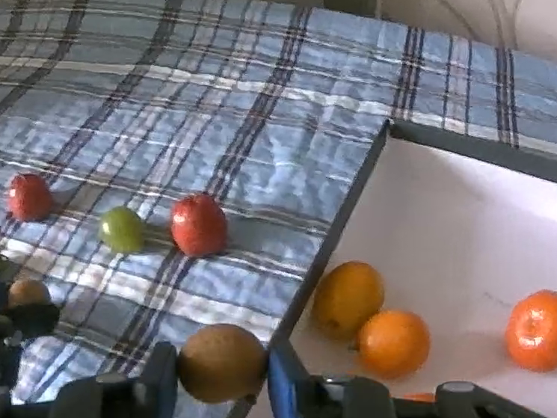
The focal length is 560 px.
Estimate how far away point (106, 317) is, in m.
0.296
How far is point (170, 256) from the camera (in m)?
0.324
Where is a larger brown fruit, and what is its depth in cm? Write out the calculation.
Position in the image: (223, 361)
Edge pixels: (222, 324), (222, 401)
Span in pixels = 401 − 324 = 77 px
Real span ≈ 1.9 cm
Depth = focal length × real span / span in pixels = 560 × 1.9 / 77 = 13.8 cm
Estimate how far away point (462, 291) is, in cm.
27.9
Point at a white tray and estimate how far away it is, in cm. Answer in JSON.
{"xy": [469, 226], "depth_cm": 31.1}
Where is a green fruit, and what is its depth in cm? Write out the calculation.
Position in the image: (124, 229)
Edge pixels: (122, 206), (122, 252)
Span in pixels = 252 − 206 = 46 px
Real span ≈ 2.7 cm
Depth = focal length × real span / span in pixels = 560 × 2.7 / 46 = 32.9 cm
